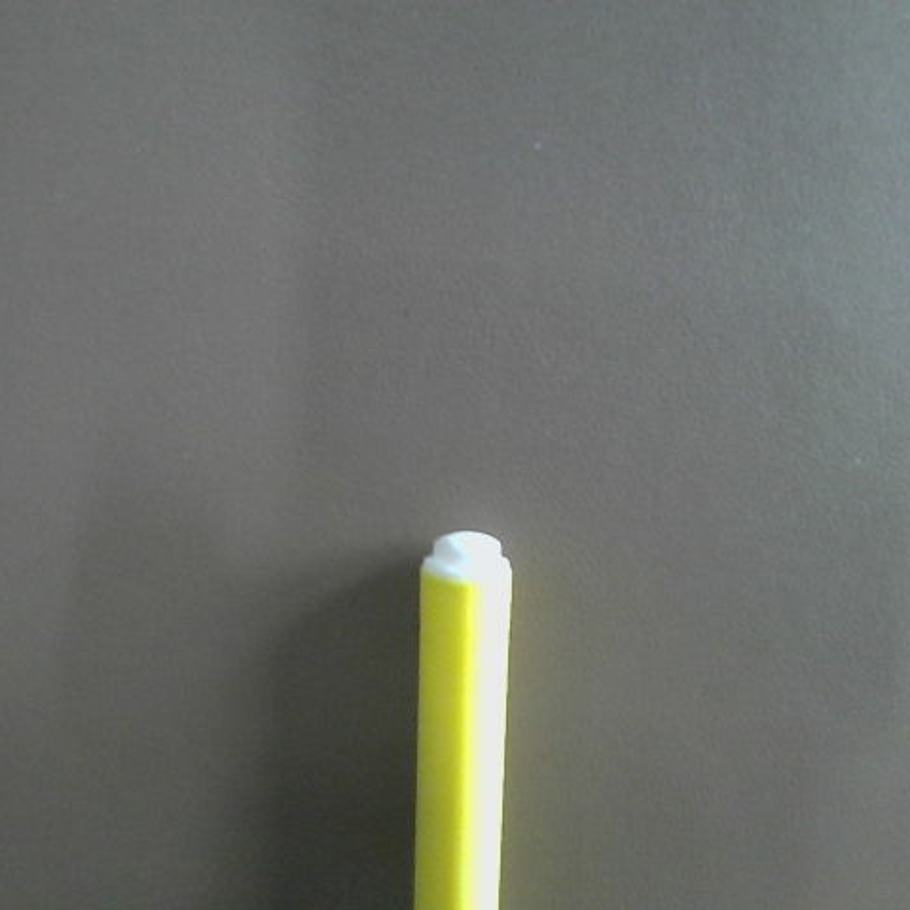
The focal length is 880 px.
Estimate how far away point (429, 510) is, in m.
0.162
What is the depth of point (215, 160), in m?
0.156
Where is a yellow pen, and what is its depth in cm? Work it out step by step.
Pixel: (463, 577)
Opposite edges: (417, 719), (505, 721)
Apparent span = √((505 - 417)² + (721 - 719)²) = 88 px
Actual span ≈ 1.6 cm
Depth = focal length × actual span / apparent span = 880 × 1.6 / 88 = 16.0 cm
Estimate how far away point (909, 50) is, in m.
0.158
